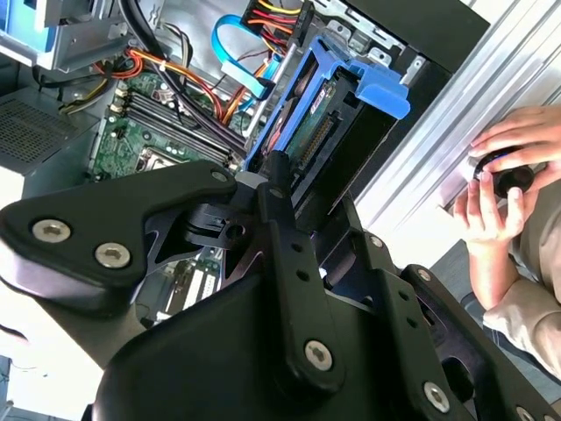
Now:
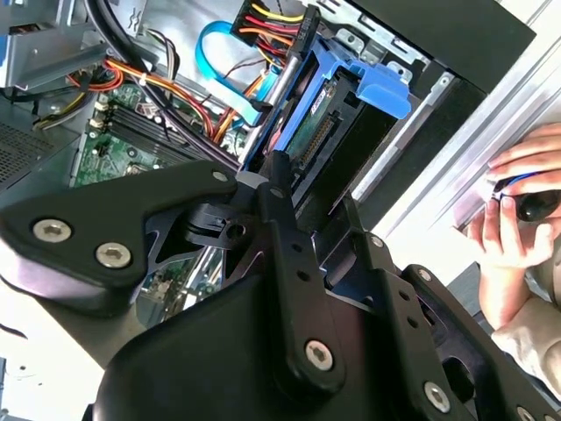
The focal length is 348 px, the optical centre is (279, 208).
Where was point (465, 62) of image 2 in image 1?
[434, 47]
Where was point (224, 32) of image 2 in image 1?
[235, 23]
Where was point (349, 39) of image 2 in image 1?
[338, 29]
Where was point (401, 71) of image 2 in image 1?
[382, 55]
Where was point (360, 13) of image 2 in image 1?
[347, 7]
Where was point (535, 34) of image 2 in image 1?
[489, 24]
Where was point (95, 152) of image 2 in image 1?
[113, 134]
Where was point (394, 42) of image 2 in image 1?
[375, 31]
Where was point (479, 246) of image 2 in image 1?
[464, 223]
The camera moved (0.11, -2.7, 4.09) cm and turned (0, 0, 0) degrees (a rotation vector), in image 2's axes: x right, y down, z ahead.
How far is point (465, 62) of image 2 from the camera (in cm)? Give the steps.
In image 1: (434, 47)
Lens distortion: small
With the camera's turn undone = (434, 47) rotated by (0, 0, 0) degrees = (434, 47)
Shift in x = 434 - 465 = -31 px
Pixels from centre = 434 - 279 = 155 px
Depth = (focal length * move right - pixels from centre * move ahead) / shift = (348 * 0.11 - 155 * 4.09) / (-31) = (38.28 - 633.95) / (-31) = -595.67 / (-31) = 19.2 cm
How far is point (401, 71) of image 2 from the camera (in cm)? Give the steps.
In image 1: (382, 55)
Lens distortion: small
With the camera's turn undone = (382, 55) rotated by (0, 0, 0) degrees = (382, 55)
Shift in x = 382 - 401 = -19 px
Pixels from centre = 382 - 279 = 103 px
Depth = (focal length * move right - pixels from centre * move ahead) / shift = (348 * 0.11 - 103 * 4.09) / (-19) = (38.28 - 421.27) / (-19) = -382.99 / (-19) = 20.2 cm
